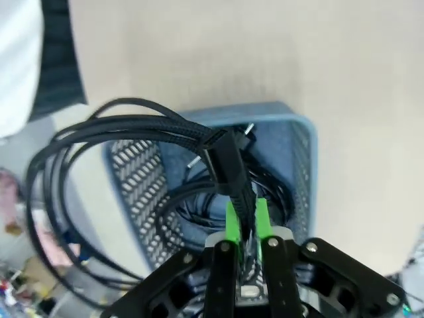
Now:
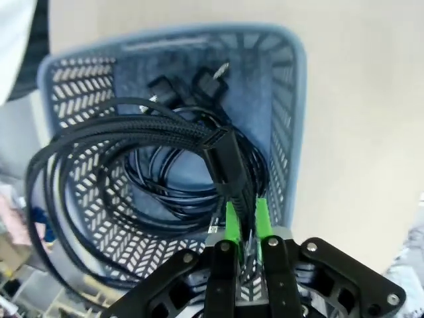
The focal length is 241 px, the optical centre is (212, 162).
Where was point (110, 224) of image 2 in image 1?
[165, 254]
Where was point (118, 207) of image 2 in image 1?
[171, 238]
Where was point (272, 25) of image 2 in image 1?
[291, 116]
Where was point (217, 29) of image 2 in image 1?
[250, 121]
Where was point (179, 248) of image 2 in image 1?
hidden
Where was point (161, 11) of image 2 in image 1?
[190, 73]
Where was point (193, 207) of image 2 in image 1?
hidden
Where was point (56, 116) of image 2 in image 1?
[119, 179]
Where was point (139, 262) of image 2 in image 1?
hidden
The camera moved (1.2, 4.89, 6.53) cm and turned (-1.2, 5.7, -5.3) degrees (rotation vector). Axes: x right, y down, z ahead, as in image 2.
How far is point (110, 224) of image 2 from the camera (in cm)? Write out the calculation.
Same point in image 1: (165, 254)
Lens distortion: too large to triangulate
Estimated depth ≈ 29.7 cm
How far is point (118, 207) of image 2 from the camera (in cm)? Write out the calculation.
Same point in image 1: (171, 238)
Lens distortion: too large to triangulate
Estimated depth ≈ 31.7 cm
